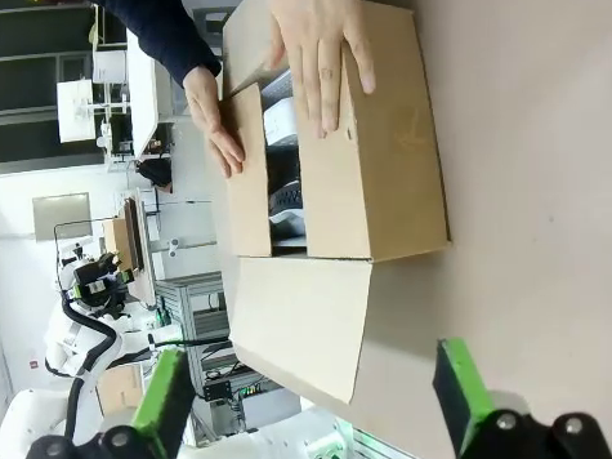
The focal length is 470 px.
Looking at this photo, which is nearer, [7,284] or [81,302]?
[81,302]

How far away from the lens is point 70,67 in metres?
5.268

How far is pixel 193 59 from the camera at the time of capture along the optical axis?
64.3 centimetres

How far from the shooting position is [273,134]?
1.887ft

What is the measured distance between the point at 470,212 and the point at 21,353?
5741 mm

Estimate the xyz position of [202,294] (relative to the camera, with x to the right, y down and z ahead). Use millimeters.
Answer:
(-542, 344, 2400)

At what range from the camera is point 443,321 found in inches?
18.74

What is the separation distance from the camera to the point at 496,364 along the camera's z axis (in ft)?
1.360

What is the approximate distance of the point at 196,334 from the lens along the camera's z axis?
7.574ft

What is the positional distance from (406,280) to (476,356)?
0.412 feet

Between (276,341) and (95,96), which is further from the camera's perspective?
(95,96)

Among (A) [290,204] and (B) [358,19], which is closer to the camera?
(B) [358,19]

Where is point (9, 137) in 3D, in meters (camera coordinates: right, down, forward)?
(-3.581, -1.112, 4.774)

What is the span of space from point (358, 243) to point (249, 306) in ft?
0.959

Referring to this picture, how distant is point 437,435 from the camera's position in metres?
0.499

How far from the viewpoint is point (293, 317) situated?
532 millimetres

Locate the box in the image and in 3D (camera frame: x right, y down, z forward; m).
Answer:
(375, 161), at (0.062, -0.060, 0.408)

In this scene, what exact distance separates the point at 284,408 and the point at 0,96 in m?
5.098
